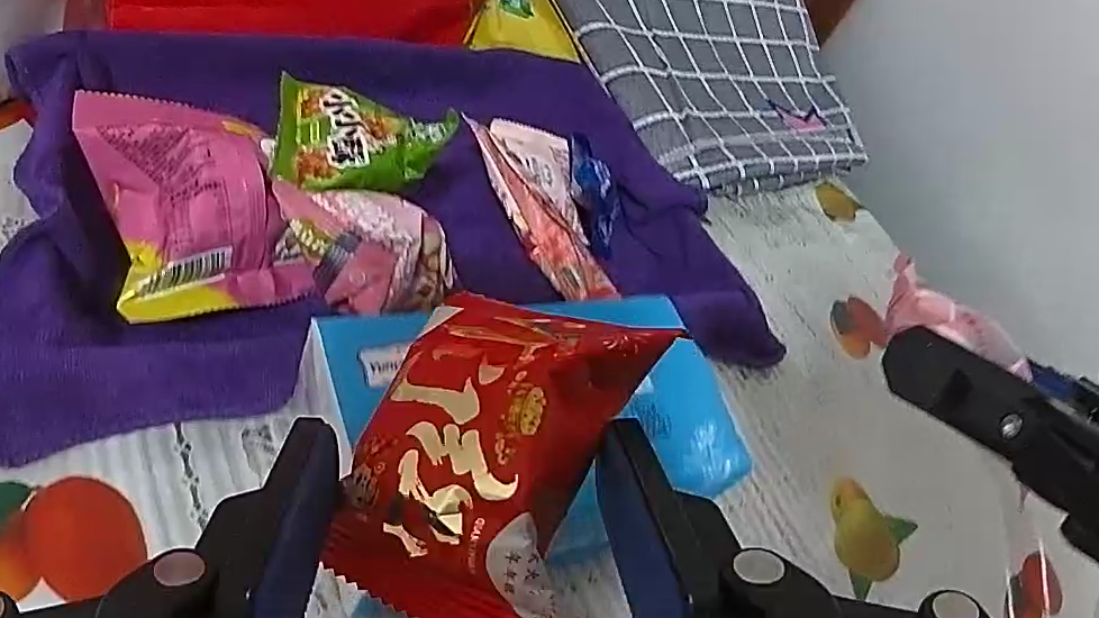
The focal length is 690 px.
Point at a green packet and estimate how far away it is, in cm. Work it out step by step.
Location: (337, 142)
Endpoints: (278, 127), (430, 161)
Size in pixels = sqrt((430 - 278)^2 + (161 - 127)^2) = 156 px
Physical size ≈ 6.7 cm
Depth = focal length * physical size / size in pixels = 690 * 6.7 / 156 = 29.6 cm
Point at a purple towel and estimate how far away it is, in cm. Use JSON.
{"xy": [56, 370], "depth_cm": 20.0}
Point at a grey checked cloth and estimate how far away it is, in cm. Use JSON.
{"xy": [699, 35], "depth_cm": 53.7}
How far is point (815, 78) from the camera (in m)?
0.61
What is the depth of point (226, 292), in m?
0.26
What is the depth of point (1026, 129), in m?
0.52
